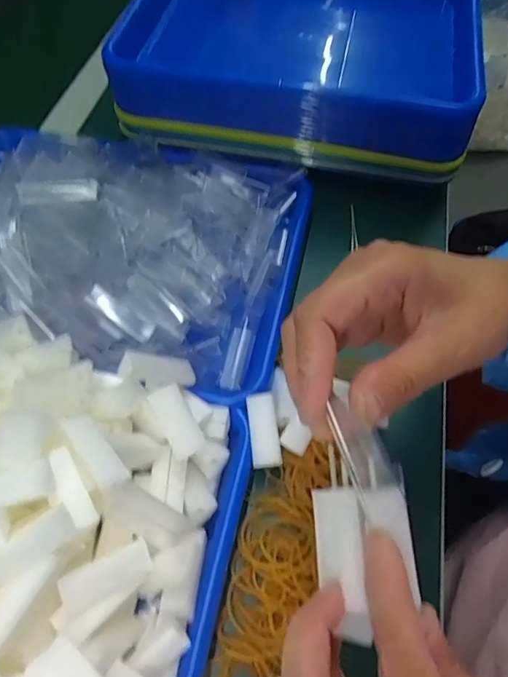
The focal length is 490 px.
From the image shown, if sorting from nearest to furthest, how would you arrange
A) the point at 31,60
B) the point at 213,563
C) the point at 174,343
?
the point at 213,563 < the point at 174,343 < the point at 31,60

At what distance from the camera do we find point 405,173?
0.44m

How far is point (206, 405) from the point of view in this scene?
12.93 inches

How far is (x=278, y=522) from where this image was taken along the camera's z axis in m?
0.32

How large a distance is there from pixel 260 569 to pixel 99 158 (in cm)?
32.1

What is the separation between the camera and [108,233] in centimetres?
36.6

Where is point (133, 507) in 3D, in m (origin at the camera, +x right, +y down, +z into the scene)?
(-0.064, 0.090, 0.267)

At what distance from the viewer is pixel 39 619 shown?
253mm

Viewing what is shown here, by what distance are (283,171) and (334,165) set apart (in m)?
0.05

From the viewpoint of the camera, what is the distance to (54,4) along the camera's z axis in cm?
155.9

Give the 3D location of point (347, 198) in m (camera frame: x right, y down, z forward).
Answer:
(0.094, -0.142, 0.491)

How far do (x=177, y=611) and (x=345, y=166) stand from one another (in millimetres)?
377

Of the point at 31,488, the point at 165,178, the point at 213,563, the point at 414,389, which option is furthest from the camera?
the point at 165,178

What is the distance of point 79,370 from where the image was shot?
29.9 cm

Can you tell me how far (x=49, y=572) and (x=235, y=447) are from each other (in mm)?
128

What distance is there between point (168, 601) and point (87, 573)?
47 mm

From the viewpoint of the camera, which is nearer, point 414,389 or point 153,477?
point 414,389

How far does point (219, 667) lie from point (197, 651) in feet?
0.10

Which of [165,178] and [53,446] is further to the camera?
[165,178]

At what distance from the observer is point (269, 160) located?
46.1cm

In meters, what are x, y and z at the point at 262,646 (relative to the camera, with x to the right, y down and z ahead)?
(0.005, 0.173, 0.284)

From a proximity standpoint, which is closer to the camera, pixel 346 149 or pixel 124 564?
pixel 124 564

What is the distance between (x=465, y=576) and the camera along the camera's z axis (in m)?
0.34
